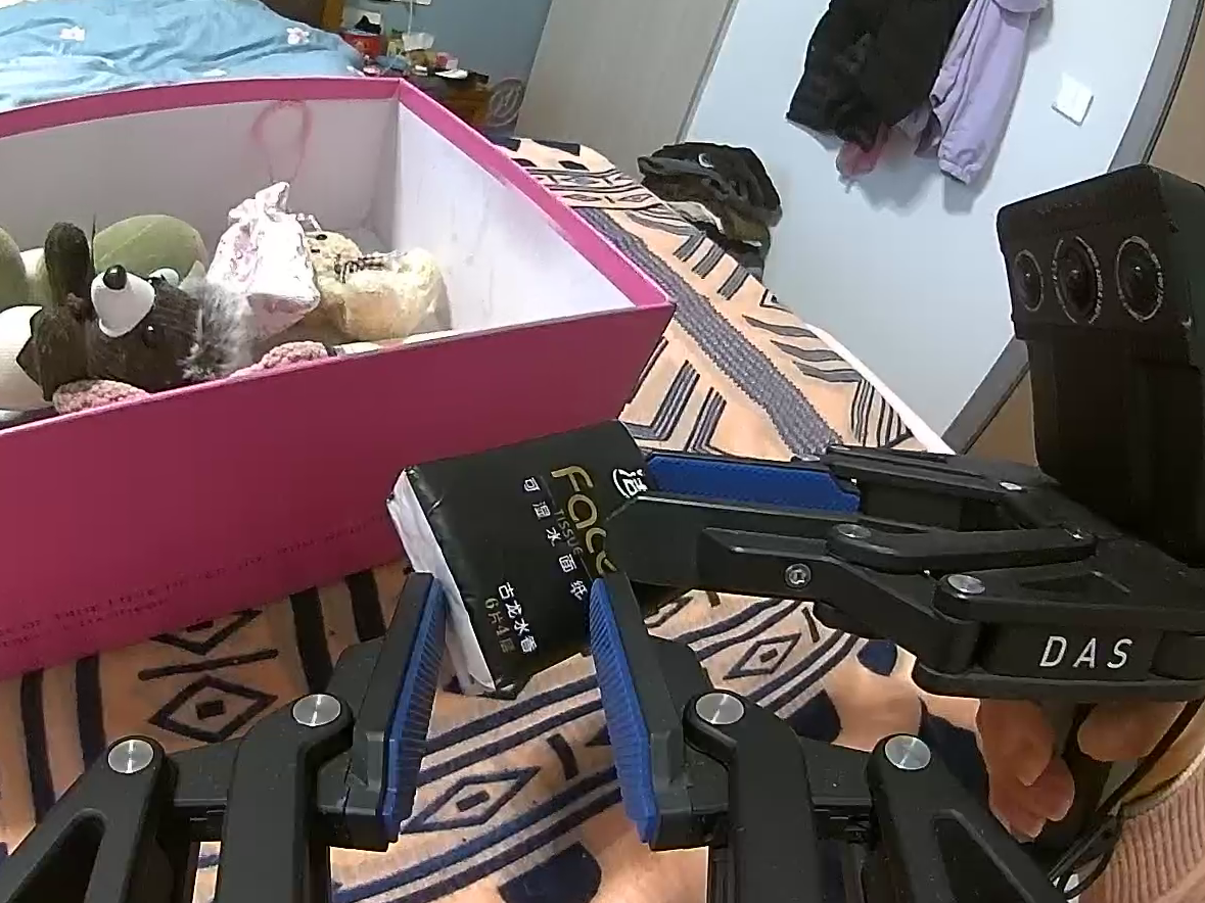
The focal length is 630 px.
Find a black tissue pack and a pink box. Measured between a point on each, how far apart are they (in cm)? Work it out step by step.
Black tissue pack: at (534, 549), depth ~ 12.8 cm
Pink box: at (107, 518), depth ~ 13.4 cm
Difference in the image plane ~ 10.7 cm
Depth difference = 13.4 - 12.8 = 0.6 cm
Straight-line distance = sqrt(difference in the image plane**2 + depth difference**2) = sqrt(10.7**2 + 0.6**2) = 10.7 cm
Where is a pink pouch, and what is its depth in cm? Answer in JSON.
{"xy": [262, 257], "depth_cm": 25.5}
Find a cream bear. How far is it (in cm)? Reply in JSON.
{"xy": [378, 283], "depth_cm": 27.0}
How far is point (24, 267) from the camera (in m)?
0.20
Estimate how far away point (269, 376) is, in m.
0.14
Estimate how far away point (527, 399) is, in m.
0.20
